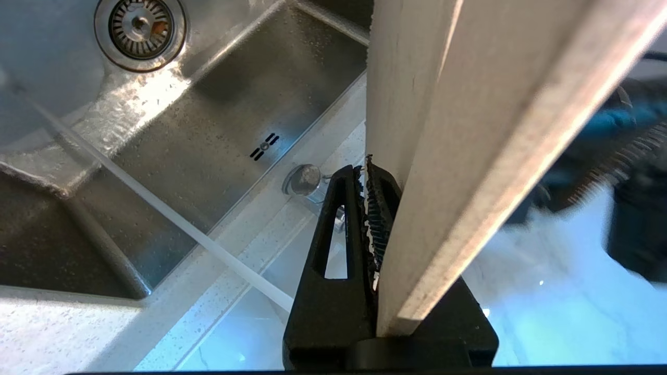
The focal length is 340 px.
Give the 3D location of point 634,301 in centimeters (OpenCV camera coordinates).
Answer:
(43.8, 16.2, 47.4)

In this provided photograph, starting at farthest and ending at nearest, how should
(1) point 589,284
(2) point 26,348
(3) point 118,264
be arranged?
(1) point 589,284 → (3) point 118,264 → (2) point 26,348

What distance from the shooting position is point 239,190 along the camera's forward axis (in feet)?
1.555

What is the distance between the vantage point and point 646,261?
0.216 m

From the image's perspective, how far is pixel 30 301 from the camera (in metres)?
0.270

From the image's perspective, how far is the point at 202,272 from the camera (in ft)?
1.534

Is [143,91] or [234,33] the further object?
[234,33]

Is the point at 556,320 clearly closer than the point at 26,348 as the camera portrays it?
No

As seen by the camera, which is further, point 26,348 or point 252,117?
point 252,117

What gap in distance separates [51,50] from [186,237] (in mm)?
262

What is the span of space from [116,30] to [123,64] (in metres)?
0.044

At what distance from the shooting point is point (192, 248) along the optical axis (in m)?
0.450

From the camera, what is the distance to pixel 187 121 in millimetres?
510

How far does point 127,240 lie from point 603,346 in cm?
67.3

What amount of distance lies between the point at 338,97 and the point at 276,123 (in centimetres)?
10.5

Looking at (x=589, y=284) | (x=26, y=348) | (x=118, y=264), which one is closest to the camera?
(x=26, y=348)

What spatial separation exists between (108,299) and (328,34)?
489mm

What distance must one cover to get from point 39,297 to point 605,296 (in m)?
0.679

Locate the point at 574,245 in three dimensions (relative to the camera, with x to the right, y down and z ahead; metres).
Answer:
(0.376, 0.087, 0.509)

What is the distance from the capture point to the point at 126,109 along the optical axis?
1.554ft

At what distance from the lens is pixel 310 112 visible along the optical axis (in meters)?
0.510

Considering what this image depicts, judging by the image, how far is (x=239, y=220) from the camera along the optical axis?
0.466 meters

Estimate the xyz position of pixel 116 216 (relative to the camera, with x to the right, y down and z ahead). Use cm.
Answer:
(-30.1, 3.8, 46.5)
